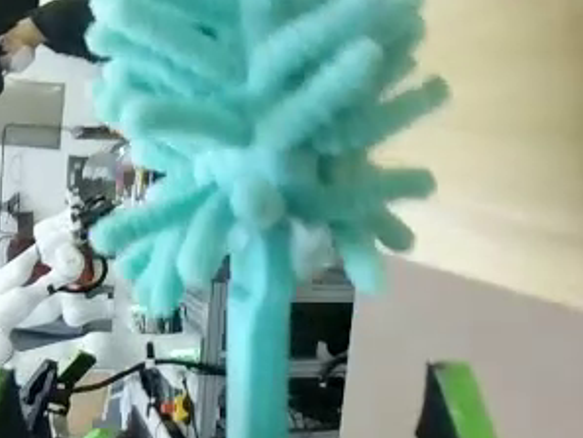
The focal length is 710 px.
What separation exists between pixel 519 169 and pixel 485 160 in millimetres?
19

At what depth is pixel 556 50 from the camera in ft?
0.730

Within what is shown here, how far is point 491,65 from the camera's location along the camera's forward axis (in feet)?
0.840

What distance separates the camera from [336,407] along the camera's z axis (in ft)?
8.149

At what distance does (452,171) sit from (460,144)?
1.2cm

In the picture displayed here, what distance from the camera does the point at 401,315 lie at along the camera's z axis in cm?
94.4

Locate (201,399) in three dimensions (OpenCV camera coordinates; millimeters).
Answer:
(-288, 599, 2285)

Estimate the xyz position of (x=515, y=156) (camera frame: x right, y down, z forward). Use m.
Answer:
(0.080, -0.021, 0.243)

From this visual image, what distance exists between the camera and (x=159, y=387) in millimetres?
2636

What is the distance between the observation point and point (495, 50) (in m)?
0.254

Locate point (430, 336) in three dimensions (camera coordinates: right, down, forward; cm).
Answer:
(17.6, 14.7, 87.2)

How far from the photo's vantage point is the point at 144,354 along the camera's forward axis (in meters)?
2.293

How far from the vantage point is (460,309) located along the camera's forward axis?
81.8 cm

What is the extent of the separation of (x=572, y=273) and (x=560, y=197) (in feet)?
0.082

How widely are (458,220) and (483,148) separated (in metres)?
0.031

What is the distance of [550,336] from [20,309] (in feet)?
6.058

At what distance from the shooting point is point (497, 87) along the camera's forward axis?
0.253 m
